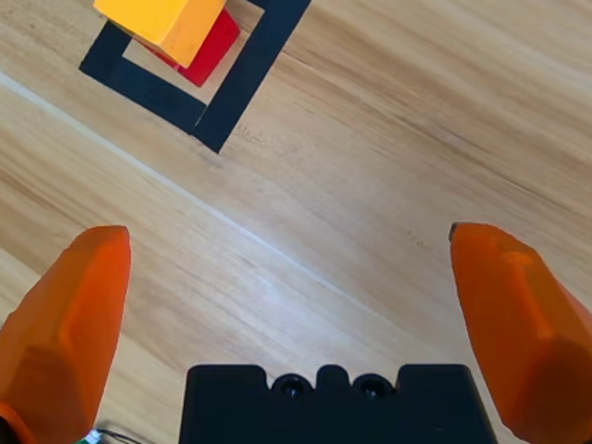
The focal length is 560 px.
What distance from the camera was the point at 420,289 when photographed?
30.1 centimetres

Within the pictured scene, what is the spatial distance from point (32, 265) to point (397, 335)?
8.63 inches

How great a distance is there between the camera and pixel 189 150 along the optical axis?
317mm

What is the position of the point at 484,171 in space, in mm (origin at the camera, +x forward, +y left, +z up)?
(296, -99, 27)

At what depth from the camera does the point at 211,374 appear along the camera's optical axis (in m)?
0.083

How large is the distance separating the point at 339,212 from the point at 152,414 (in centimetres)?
15.9

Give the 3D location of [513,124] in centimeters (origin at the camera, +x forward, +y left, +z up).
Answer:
(29.4, -11.3, 5.1)

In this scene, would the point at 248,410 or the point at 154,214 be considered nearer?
the point at 248,410

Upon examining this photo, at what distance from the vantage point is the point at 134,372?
0.323 m

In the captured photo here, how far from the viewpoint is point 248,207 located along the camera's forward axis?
1.027ft

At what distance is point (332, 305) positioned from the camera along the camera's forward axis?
0.307m

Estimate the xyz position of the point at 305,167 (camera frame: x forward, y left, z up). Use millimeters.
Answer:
(309, -5, 30)

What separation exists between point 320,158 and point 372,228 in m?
0.047

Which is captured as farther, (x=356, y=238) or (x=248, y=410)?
(x=356, y=238)

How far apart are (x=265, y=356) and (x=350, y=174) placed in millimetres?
111

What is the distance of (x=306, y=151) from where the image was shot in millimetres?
308

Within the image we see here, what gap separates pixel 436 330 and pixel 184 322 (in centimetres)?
14.0

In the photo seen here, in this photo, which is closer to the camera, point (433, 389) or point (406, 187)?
point (433, 389)

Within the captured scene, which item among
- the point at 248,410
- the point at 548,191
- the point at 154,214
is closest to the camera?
the point at 248,410

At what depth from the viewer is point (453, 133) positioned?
0.978ft

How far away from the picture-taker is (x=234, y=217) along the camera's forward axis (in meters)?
0.314

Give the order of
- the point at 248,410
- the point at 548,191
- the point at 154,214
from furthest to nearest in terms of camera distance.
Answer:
the point at 154,214 > the point at 548,191 > the point at 248,410

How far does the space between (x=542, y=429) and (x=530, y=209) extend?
20.5cm
